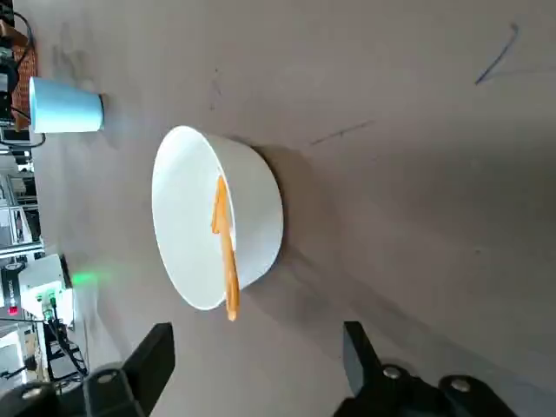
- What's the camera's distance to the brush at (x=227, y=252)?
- 18.3 centimeters
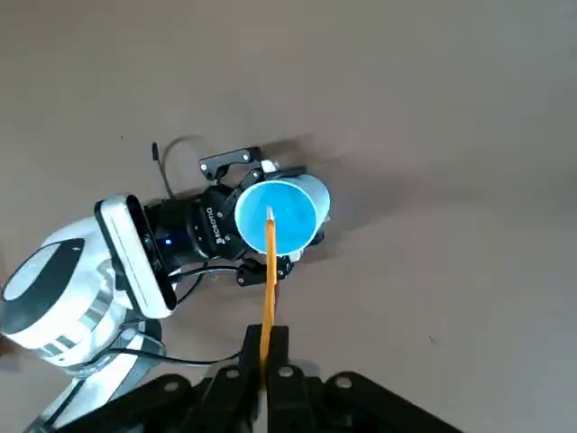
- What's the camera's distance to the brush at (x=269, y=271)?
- 17.4 centimeters
